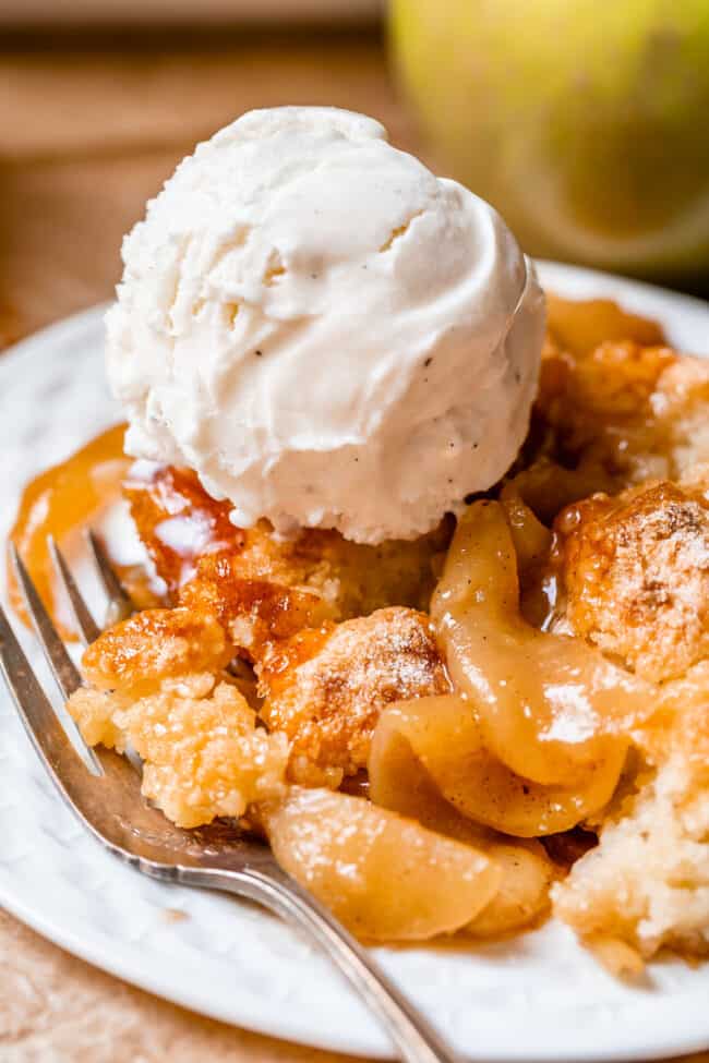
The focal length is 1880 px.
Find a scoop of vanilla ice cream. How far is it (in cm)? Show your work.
Position in the image: (326, 329)
Endpoints: (156, 198), (503, 470)
Apparent size = sqrt((503 - 156)^2 + (470 - 198)^2) = 441 px
Real size: about 5.5 cm
Depth = focal length * real size / apparent size = 1880 * 5.5 / 441 = 23.4 cm
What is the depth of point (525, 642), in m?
0.227
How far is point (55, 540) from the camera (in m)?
0.267
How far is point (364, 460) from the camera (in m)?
0.235
